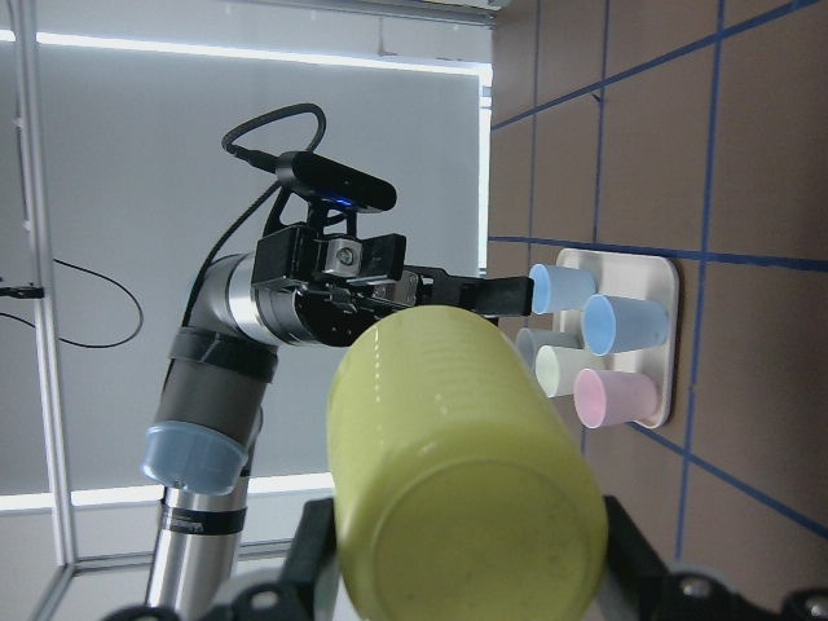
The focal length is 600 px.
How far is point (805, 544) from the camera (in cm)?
55.5
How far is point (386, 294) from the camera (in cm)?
36.0
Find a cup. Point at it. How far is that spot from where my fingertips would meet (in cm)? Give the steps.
Where the fingertips would meet: at (460, 527), depth ≈ 16.0 cm
Cup: at (616, 324), depth ≈ 71.2 cm
Ahead = object depth − fingertip depth = 71.2 − 16.0 = 55.2 cm
Right of the fingertips ≈ 22.4 cm
Down from the fingertips ≈ -4.2 cm
Straight-line distance = √(ahead² + right² + down²) = √(55.2² + 22.4² + (-4.2)²) = 59.7 cm
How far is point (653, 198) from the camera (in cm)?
77.1
